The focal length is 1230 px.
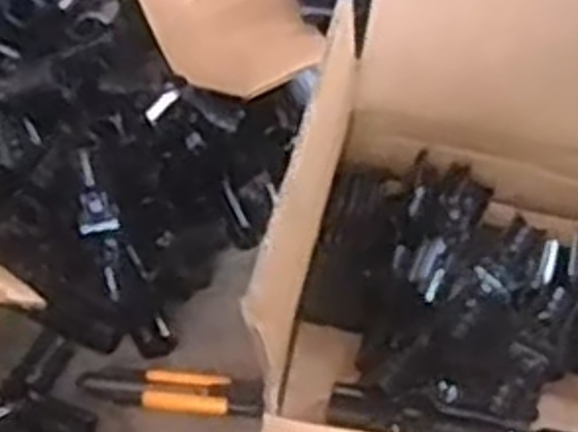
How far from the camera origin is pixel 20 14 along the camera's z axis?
112.3 centimetres

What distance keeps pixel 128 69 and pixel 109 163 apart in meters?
0.117

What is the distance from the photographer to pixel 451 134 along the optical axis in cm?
100.8

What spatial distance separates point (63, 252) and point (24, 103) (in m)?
0.139

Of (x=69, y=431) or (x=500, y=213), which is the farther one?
(x=500, y=213)

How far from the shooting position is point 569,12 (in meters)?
0.932

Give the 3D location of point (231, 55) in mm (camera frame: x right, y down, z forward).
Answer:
(-51, -143, 1103)

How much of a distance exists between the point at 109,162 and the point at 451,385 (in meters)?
0.331

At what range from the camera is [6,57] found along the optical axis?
1133 millimetres

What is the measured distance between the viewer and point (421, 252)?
959mm

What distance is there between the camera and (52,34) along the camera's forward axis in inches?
43.92

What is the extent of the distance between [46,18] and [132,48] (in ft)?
0.266

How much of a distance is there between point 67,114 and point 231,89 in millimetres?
140

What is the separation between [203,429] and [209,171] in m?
0.220

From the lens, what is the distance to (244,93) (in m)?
1.073

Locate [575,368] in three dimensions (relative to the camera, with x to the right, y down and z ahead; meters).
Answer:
(0.222, 0.119, 0.950)

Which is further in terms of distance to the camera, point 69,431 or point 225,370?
point 225,370

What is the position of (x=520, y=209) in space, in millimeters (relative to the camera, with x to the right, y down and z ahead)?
(193, -6, 1022)

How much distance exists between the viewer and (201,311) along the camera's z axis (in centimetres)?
102.6

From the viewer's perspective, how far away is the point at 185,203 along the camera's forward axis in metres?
1.037
